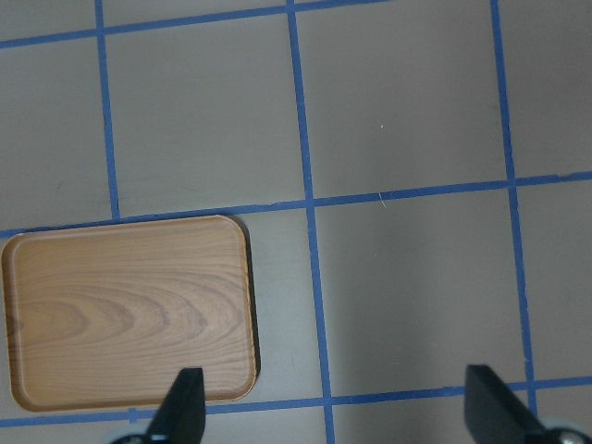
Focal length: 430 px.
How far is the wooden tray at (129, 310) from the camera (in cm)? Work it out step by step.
True size ≈ 31.6 cm
Edge pixels: (6, 326), (253, 305)
Apparent size = √((253 − 6)² + (326 − 305)²) = 248 px
Distance from the camera = focal length × true size ÷ apparent size = 430 × 31.6 ÷ 248 = 54.8 cm
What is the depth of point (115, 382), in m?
0.532
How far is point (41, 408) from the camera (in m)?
0.535
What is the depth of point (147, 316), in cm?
53.2
